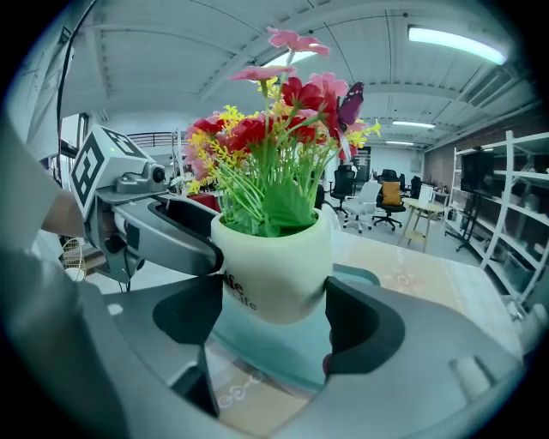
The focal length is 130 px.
Operator: What depth does the camera see point column 227, row 298 at?
Robot: Depth: 8.1 inches.
Operator: Work out how far point column 259, row 97 is from the camera's viewpoint.
Robot: Estimated at 101.8 inches.
Operator: distance camera point column 364, row 261
Robot: Maybe 11.1 inches.
Operator: Could you estimate how far point column 247, row 97 is from the camera?
Robot: 99.8 inches.
Operator: Camera distance of point column 365, row 201?
Robot: About 84.3 inches.
Operator: closer one? point column 246, row 315 / point column 264, row 333
Robot: Point column 264, row 333 is closer to the camera.
